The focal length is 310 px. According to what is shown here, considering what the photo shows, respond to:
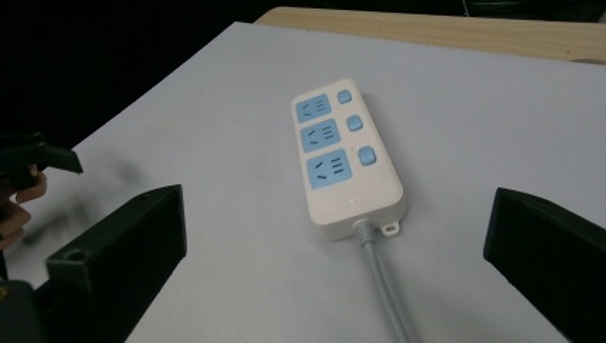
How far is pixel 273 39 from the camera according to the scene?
1.661 ft

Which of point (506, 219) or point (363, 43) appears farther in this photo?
point (363, 43)

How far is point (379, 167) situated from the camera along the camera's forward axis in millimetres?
240

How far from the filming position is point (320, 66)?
16.09 inches

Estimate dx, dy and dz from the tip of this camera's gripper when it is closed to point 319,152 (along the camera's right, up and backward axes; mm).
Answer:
(6, 23, -158)

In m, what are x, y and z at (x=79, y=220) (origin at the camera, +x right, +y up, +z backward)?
(-0.274, -0.061, -0.379)

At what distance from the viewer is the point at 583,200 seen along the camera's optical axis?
0.653 ft

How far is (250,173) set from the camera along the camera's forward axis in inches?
12.82

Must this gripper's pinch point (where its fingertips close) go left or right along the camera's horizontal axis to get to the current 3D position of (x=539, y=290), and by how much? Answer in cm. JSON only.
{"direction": "right", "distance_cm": 4.8}

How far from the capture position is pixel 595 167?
0.21 meters

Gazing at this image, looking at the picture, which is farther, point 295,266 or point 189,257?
point 189,257

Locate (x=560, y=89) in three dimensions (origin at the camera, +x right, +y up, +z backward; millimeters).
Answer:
(216, 68, -258)

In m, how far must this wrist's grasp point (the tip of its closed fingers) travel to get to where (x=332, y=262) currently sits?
0.14

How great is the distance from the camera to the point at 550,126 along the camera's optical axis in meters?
0.24

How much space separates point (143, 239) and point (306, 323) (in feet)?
0.56

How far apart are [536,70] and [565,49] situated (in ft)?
0.18

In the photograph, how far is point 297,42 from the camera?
47.1cm

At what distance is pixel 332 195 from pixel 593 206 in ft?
0.55

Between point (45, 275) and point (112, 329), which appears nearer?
point (112, 329)

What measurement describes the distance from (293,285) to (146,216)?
0.589 ft

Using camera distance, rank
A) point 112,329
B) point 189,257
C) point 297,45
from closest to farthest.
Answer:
point 112,329 → point 189,257 → point 297,45

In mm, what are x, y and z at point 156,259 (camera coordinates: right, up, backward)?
(-36, -22, -77)

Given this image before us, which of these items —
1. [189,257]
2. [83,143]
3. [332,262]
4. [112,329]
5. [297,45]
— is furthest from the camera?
[83,143]

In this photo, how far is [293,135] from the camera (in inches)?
13.43

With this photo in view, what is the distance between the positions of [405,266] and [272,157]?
174mm

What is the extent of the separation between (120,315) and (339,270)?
181 mm

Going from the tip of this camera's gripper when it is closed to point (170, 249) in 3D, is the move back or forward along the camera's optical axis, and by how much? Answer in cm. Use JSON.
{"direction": "back", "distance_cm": 3.0}
